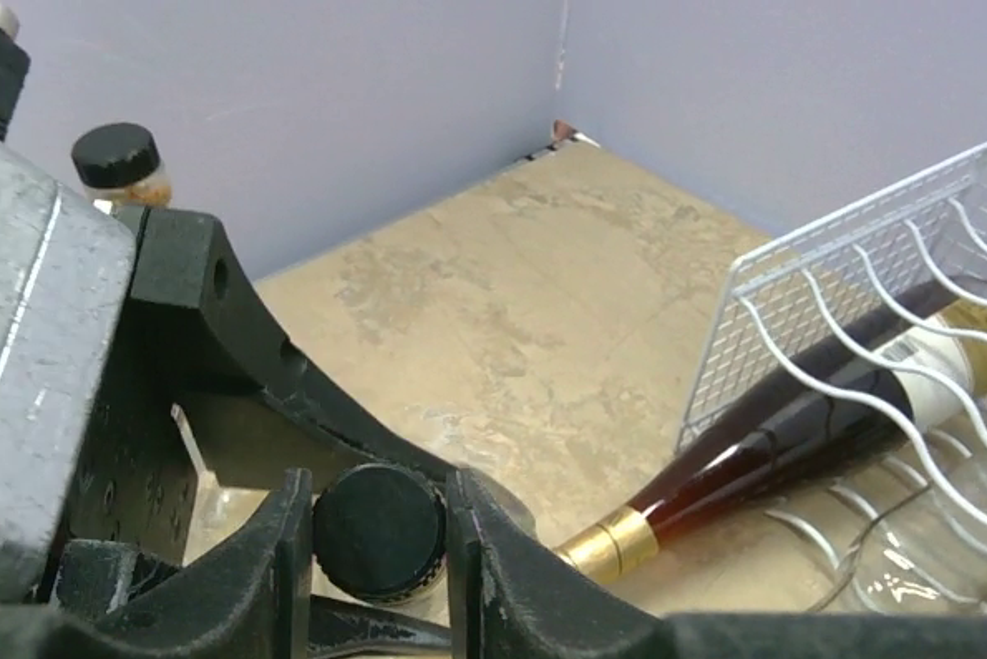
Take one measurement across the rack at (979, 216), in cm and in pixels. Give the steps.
Real size ≈ 18.7 cm
Edge pixels: (887, 470), (985, 145)
Apparent size = sqrt((985 - 887)^2 + (470 - 145)^2) = 339 px
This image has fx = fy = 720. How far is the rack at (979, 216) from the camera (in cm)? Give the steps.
Depth = focal length * real size / apparent size = 720 * 18.7 / 339 = 39.7 cm
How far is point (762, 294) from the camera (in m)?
0.374
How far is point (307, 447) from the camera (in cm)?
17.5
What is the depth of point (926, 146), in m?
0.471
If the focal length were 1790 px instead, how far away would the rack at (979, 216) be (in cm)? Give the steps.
Depth = focal length * real size / apparent size = 1790 * 18.7 / 339 = 98.7 cm
